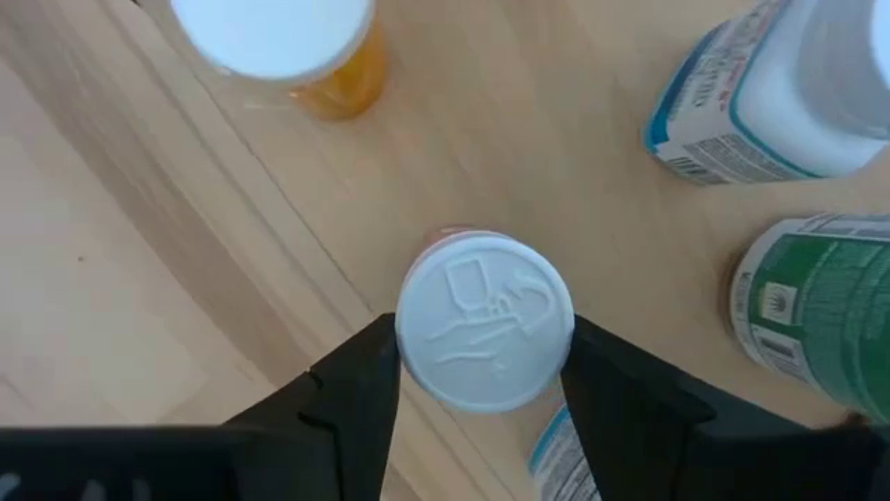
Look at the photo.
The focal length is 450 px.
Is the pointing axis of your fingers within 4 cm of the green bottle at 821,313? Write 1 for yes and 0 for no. 0
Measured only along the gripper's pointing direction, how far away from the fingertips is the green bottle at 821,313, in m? Approx. 0.018 m.
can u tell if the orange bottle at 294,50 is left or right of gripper It's left for the orange bottle at 294,50.
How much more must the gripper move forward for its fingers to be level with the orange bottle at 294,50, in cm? The orange bottle at 294,50 is 1.4 cm ahead.
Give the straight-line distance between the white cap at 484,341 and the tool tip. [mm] The gap is 15 mm.
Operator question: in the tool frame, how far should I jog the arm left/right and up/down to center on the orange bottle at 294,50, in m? It's 0.043 m left and 0.063 m up in the gripper's frame.
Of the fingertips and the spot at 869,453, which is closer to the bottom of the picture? The spot at 869,453 is nearer the bottom of the picture than the fingertips.
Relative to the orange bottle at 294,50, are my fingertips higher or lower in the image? The fingertips are lower in the image.
